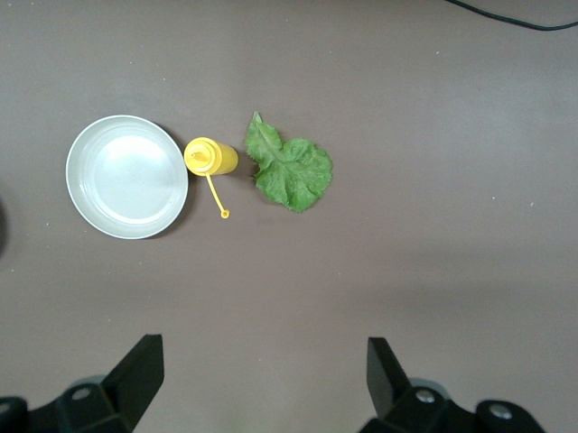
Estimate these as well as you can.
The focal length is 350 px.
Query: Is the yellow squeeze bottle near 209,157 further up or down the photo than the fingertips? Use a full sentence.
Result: The yellow squeeze bottle near 209,157 is further up in the photo.
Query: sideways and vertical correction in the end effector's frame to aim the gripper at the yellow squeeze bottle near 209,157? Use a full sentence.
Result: To line the gripper up with the yellow squeeze bottle near 209,157 in its own frame, it should move 8.6 centimeters to the left and 10.3 centimeters up.
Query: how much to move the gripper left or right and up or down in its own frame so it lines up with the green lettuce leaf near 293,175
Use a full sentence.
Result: The in-plane displacement from the gripper axis to the green lettuce leaf near 293,175 amounts to 1.9 centimeters to the right and 8.1 centimeters up.
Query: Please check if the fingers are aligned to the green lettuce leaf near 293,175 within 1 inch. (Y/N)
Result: N
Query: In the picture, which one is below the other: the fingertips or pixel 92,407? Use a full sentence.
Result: Pixel 92,407 appears below the fingertips in the picture.
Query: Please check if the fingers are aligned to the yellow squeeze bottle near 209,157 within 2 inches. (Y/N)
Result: N
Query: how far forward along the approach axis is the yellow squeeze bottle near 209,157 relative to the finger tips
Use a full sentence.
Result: Depth-wise, along the approach, the yellow squeeze bottle near 209,157 lies in front of the fingers by 27.8 centimeters.
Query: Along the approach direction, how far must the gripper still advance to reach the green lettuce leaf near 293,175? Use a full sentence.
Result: Counting only the direction the gripper points, the green lettuce leaf near 293,175 is ahead of the jaw tips by 41.3 centimeters.
